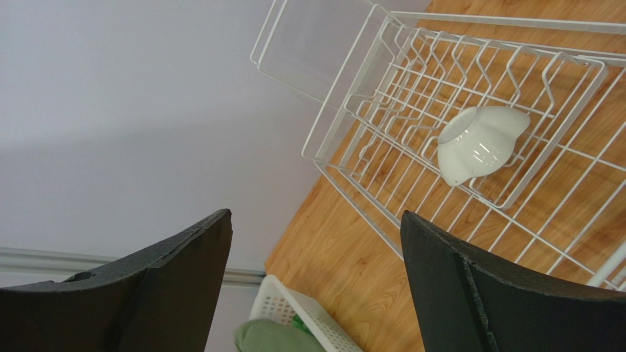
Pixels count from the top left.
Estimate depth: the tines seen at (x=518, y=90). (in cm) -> ~38.4 cm
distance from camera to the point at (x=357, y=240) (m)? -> ~0.575 m
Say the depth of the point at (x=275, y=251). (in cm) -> ~81.1 cm
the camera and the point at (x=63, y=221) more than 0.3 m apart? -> Yes
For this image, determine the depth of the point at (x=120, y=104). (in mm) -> ~506 mm
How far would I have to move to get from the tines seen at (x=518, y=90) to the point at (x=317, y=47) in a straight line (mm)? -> ~318 mm
